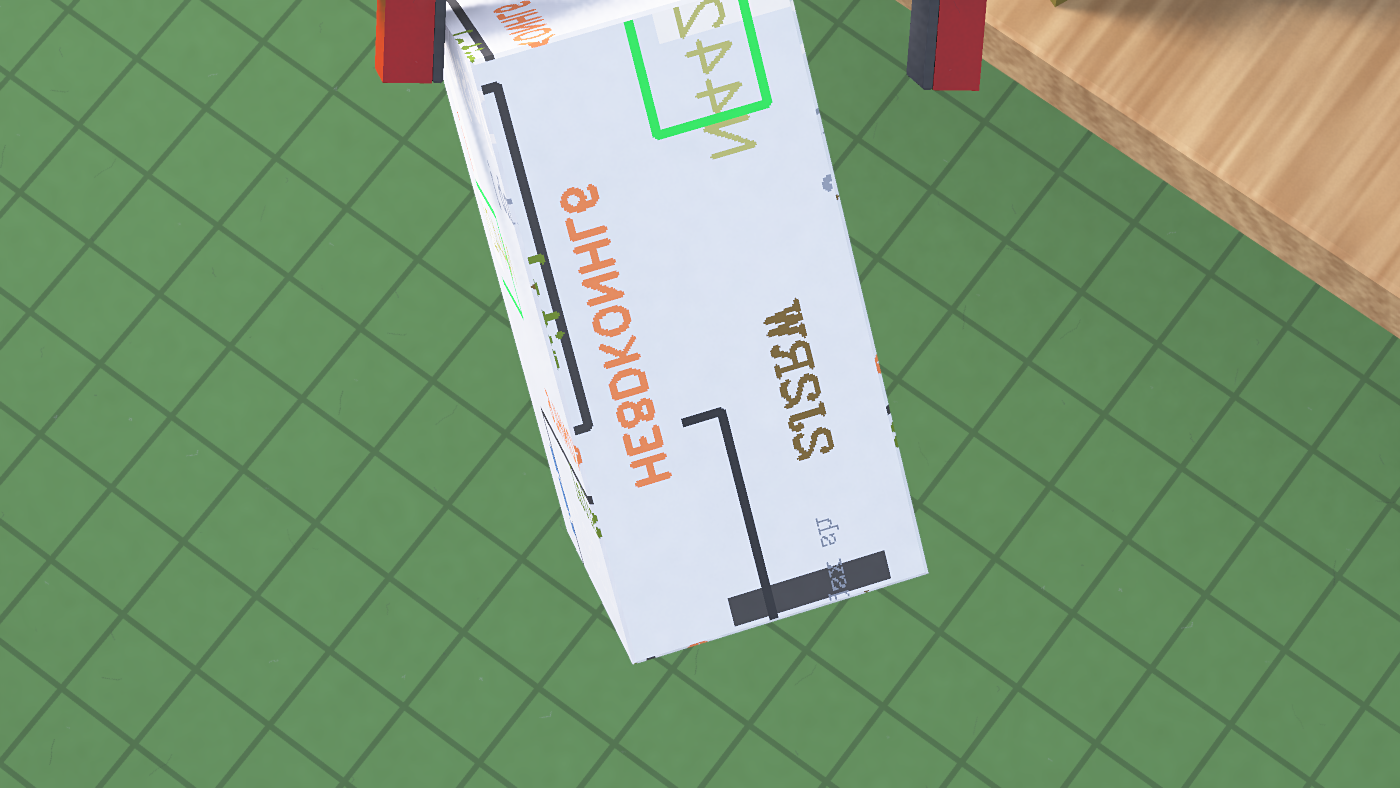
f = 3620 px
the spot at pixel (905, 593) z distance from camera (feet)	6.0
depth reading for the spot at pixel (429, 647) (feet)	6.0
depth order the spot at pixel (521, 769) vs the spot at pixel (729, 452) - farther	spot at pixel (521, 769)
